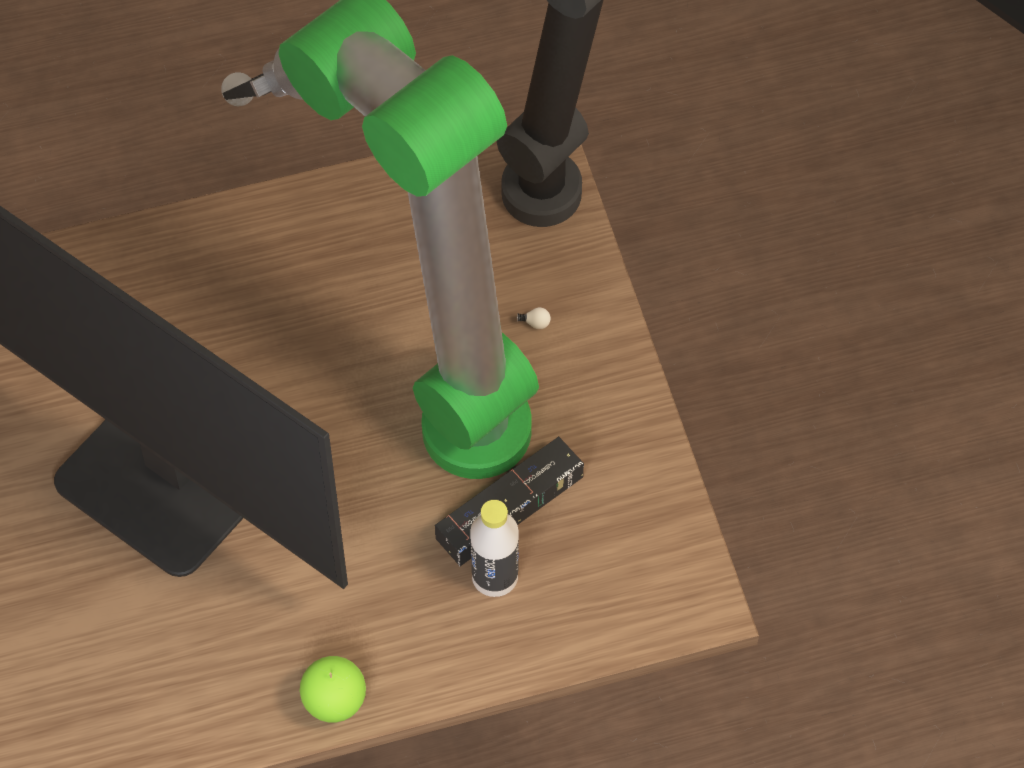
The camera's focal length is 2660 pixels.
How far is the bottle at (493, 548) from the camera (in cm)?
306.5
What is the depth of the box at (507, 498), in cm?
327.0
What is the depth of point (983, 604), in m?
3.95
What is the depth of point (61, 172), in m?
4.33
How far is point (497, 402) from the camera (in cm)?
312.5
